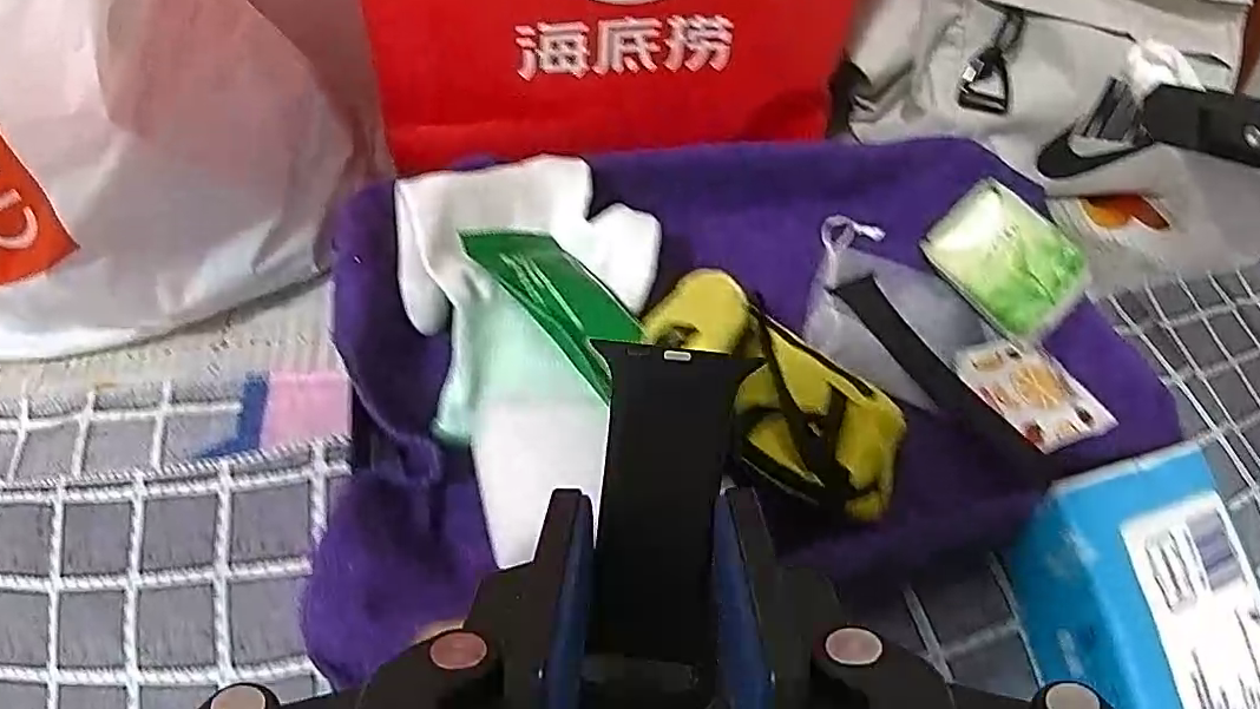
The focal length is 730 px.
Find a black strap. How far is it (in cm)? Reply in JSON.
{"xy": [861, 293], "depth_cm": 33.6}
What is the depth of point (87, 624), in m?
0.202
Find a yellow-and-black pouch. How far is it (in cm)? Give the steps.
Position in the image: (815, 432)
Edge pixels: (653, 308), (891, 489)
Span in the image = √((891 − 653)² + (489 − 308)²) = 299 px
Actual span ≈ 11.1 cm
Distance from the camera = focal length × actual span ÷ span in the image = 730 × 11.1 ÷ 299 = 27.1 cm
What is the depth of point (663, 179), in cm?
34.6
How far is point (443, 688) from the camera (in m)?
0.067
